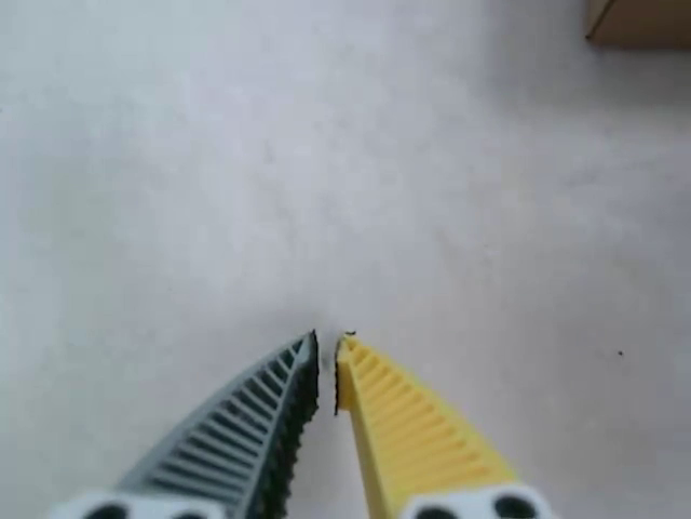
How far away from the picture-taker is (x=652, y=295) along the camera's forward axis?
14.8 cm

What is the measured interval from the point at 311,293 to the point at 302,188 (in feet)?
0.128

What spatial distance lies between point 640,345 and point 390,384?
0.278 ft

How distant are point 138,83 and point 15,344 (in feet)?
0.370

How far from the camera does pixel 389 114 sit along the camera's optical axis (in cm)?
17.8

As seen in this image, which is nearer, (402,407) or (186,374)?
(402,407)

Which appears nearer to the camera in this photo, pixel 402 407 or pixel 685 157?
pixel 402 407

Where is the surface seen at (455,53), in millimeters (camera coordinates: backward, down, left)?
(-179, -76, -40)

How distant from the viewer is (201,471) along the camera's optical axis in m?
0.084

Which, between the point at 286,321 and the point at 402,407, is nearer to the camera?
the point at 402,407

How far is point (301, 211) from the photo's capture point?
0.176 metres

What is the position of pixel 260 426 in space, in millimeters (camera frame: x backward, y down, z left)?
(-97, 33, 17)

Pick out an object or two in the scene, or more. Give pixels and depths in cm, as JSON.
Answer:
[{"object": "box", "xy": [642, 22], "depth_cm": 15.4}]

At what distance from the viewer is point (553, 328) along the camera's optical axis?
0.497 ft

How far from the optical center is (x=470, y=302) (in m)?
0.158

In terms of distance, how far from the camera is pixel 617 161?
16.0 cm

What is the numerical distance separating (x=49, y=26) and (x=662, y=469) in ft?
0.946

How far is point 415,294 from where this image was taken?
16.1 cm
